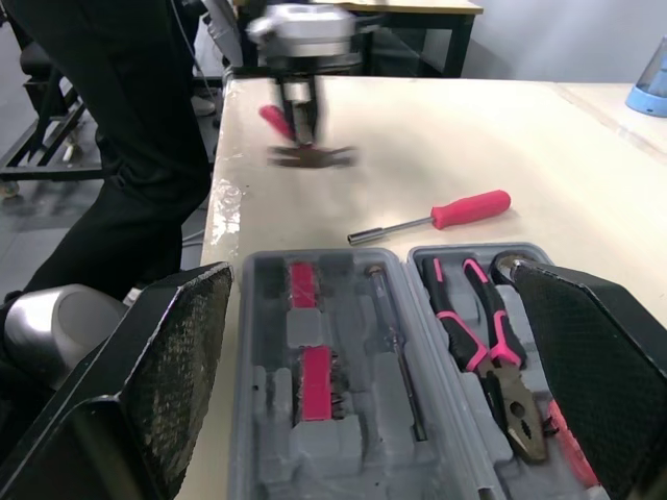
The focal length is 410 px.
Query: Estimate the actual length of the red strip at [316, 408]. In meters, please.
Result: about 0.045 m
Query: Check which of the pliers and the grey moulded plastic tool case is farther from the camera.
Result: the pliers
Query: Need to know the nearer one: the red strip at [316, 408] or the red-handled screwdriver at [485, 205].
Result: the red strip
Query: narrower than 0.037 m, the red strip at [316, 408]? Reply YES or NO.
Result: YES
